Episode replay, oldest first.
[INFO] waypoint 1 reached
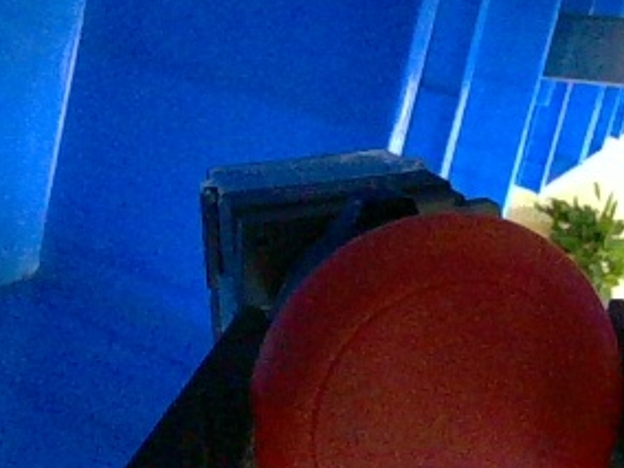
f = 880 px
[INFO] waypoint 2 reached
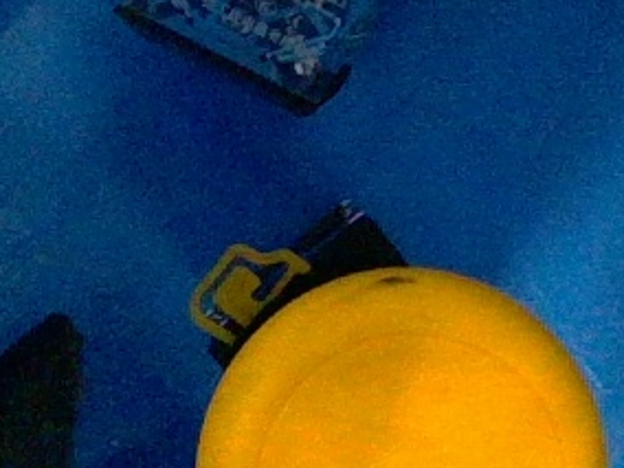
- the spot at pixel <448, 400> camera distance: 3.1 inches.
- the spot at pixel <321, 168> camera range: 6.2 inches.
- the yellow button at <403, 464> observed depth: 3.1 inches.
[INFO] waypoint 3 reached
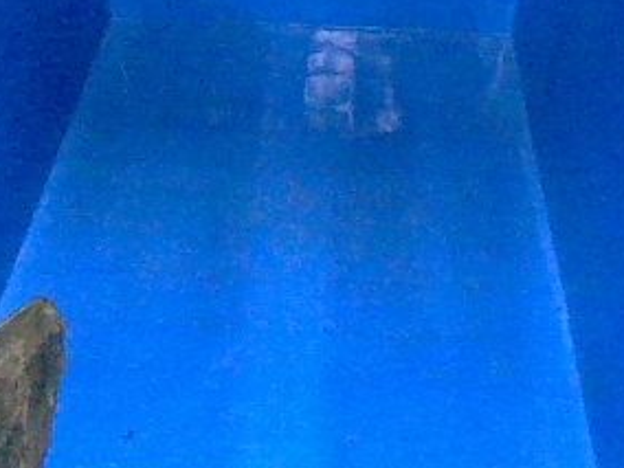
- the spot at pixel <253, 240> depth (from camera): 21.2 inches.
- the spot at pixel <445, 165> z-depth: 23.1 inches.
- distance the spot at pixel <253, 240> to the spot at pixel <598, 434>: 8.8 inches.
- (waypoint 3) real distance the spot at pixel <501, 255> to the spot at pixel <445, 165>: 3.3 inches.
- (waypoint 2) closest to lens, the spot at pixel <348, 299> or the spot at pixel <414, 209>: The spot at pixel <348, 299>.
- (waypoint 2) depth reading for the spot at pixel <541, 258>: 6.4 inches.
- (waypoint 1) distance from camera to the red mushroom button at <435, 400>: 3.3 inches.
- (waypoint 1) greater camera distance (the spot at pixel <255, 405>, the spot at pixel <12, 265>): The spot at pixel <12, 265>.
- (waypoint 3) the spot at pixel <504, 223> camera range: 21.7 inches.
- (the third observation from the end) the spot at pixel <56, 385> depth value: 13.9 inches.
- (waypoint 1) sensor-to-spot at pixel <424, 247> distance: 3.3 inches.
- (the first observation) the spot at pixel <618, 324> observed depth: 3.5 inches.
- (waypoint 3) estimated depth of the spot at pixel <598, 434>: 17.1 inches.
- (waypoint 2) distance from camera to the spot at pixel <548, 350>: 3.2 inches.
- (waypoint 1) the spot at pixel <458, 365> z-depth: 3.3 inches.
